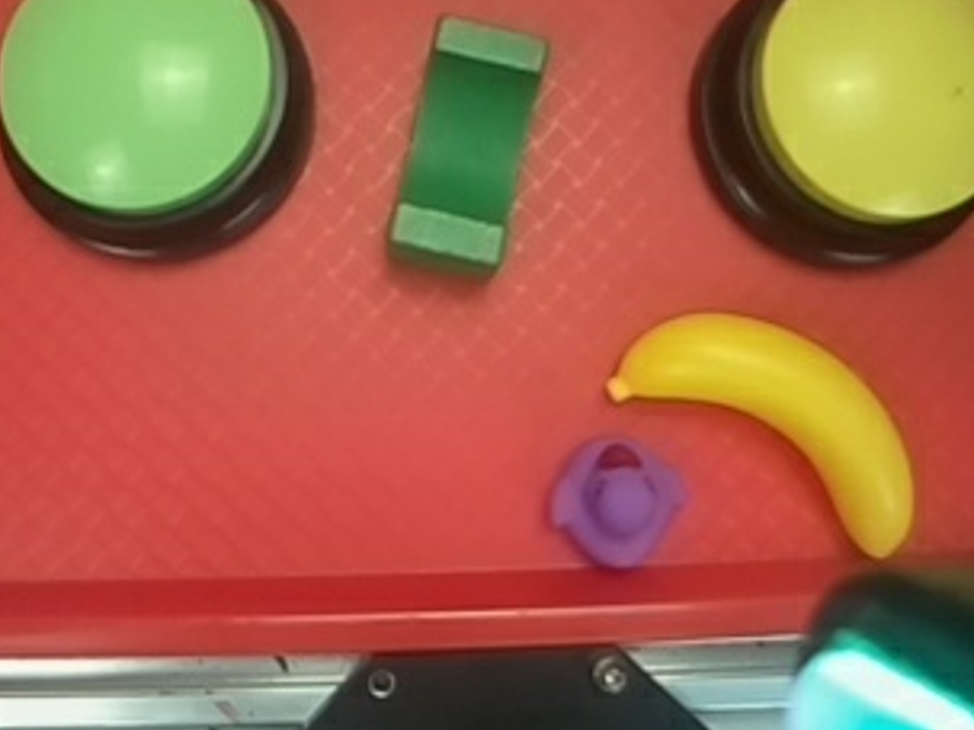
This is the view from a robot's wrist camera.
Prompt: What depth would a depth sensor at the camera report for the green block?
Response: I'd estimate 0.29 metres.

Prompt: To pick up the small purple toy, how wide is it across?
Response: About 0.03 metres across.

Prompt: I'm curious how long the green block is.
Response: Probably 0.06 metres.

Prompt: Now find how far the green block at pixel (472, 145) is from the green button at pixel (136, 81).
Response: Best guess: 0.09 metres.

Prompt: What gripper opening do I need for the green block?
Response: 0.03 metres wide.

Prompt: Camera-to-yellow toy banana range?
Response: 0.27 metres, roughly.

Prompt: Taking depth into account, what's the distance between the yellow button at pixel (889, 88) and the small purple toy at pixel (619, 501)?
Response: ~0.12 metres

